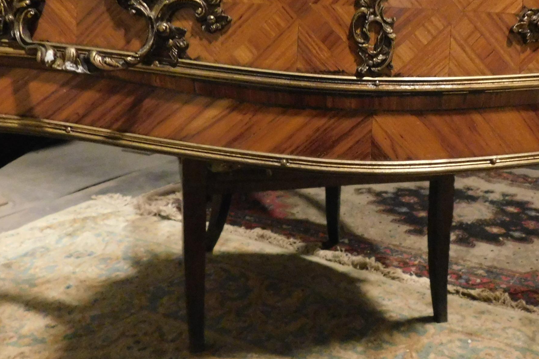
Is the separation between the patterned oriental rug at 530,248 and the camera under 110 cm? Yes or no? No
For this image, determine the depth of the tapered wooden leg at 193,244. I'd estimate 125.4 cm.
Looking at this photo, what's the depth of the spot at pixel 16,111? Somewhere near 62.1 cm.
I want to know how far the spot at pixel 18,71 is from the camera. It's 61.9 cm away.
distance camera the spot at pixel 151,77 I'd estimate 60.0 cm.
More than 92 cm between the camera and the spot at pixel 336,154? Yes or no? No
